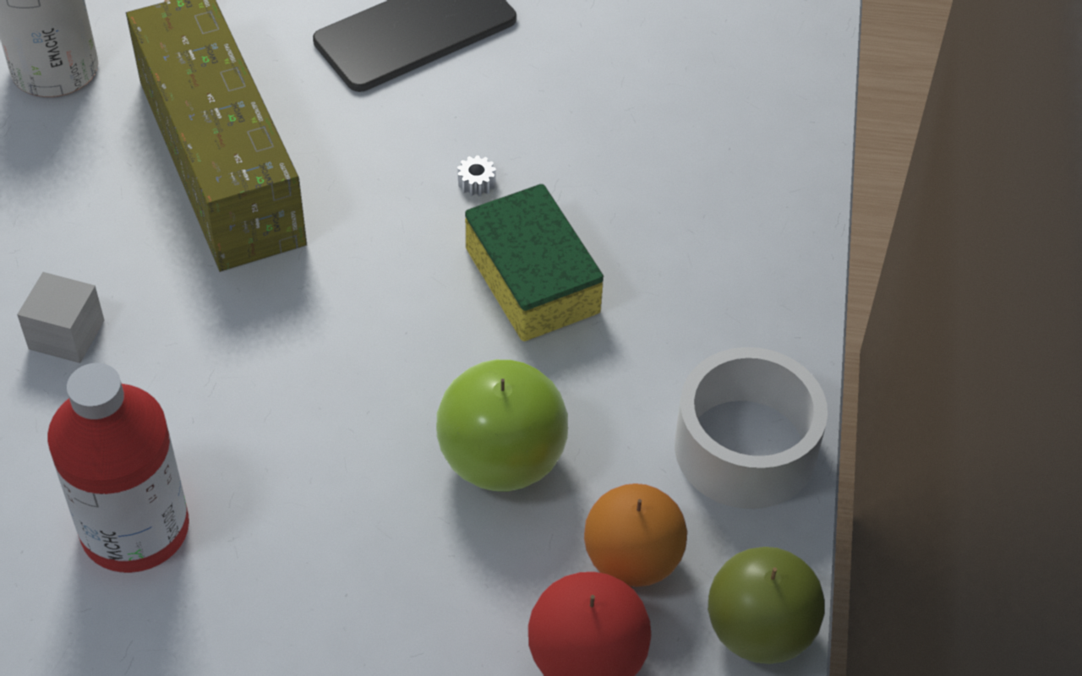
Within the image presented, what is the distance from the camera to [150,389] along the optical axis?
1.24m

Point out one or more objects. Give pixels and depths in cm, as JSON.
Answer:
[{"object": "bottle", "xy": [117, 471], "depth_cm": 107.3}, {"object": "gear", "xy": [481, 179], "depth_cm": 134.2}]

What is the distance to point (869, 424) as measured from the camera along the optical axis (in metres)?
1.96

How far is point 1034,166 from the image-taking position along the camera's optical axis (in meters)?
1.22

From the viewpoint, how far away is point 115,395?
1052mm

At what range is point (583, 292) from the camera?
1.26 m

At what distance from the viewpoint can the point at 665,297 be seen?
1.30 metres

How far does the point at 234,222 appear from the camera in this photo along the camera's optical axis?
1.27 meters

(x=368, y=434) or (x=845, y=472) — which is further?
(x=845, y=472)

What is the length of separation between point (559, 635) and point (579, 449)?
0.589ft

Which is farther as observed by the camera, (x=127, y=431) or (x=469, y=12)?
(x=469, y=12)

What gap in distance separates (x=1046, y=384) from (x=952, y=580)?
280 mm

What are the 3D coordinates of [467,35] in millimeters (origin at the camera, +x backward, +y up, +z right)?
(-1439, 233, -57)

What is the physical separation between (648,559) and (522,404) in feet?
0.40

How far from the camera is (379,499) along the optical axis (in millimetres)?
1193

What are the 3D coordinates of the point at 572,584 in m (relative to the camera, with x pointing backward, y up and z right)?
(-1.087, -0.143, 0.018)

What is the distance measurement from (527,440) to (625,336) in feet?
0.52

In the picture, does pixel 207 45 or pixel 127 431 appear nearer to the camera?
pixel 127 431
